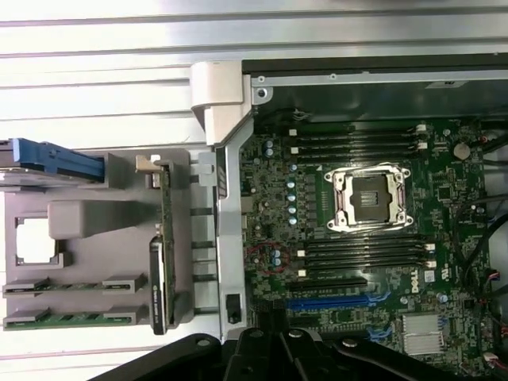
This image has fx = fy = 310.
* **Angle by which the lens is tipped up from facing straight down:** 3°
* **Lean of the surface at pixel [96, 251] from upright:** 89°
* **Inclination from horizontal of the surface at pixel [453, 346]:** 3°
